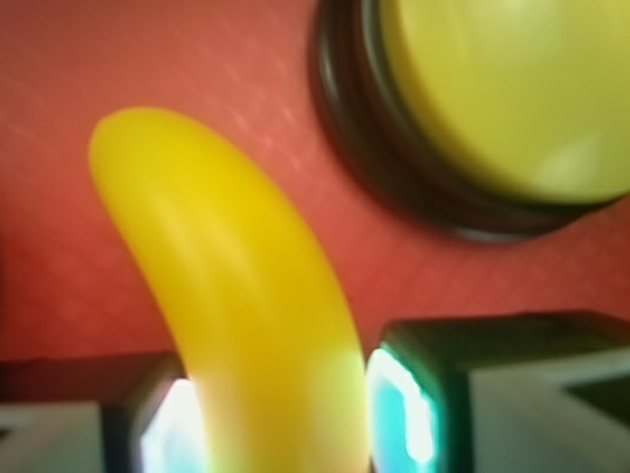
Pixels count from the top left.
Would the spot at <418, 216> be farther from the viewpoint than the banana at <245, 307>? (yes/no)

yes

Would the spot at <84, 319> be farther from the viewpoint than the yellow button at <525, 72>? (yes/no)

yes

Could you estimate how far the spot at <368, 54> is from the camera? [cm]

7.1 centimetres

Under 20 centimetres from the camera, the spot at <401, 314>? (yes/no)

yes

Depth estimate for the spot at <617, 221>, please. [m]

0.110 metres

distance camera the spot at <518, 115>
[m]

0.066 metres

